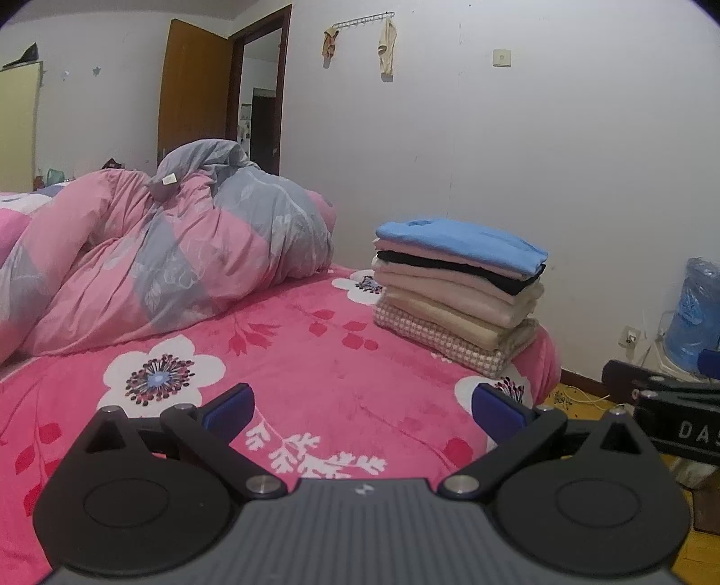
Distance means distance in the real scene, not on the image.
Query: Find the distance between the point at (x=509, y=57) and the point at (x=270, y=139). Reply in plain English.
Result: In the real scene, the point at (x=509, y=57) and the point at (x=270, y=139) are separated by 2.20 meters, point to point.
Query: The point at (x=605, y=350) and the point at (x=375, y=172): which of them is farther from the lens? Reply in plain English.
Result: Of the point at (x=605, y=350) and the point at (x=375, y=172), the more distant from the viewpoint is the point at (x=375, y=172).
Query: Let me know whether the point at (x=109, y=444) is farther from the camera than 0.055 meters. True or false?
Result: true
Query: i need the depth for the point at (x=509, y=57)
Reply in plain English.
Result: The camera sees the point at (x=509, y=57) at a depth of 1.10 meters.
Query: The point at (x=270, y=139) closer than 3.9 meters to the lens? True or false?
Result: true
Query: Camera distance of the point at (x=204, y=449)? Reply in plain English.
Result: The camera is separated from the point at (x=204, y=449) by 0.07 meters.
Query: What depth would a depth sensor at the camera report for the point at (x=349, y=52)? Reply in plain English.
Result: The z-distance from the camera to the point at (x=349, y=52) is 1.55 meters.
